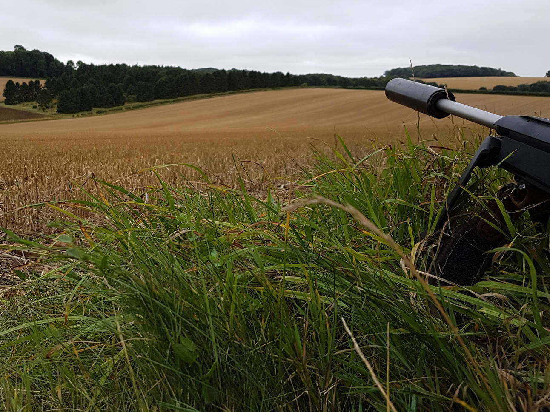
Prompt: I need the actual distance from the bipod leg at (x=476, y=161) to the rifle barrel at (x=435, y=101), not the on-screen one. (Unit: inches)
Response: 4.7 in

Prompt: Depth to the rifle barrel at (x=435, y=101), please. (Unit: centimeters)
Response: 77.1 cm

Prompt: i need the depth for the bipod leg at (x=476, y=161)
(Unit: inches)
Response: 29.3 in

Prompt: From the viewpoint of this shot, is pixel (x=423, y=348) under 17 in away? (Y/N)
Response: N

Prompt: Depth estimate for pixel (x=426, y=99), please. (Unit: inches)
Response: 30.3 in

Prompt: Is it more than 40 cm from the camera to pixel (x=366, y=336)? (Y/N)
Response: Y

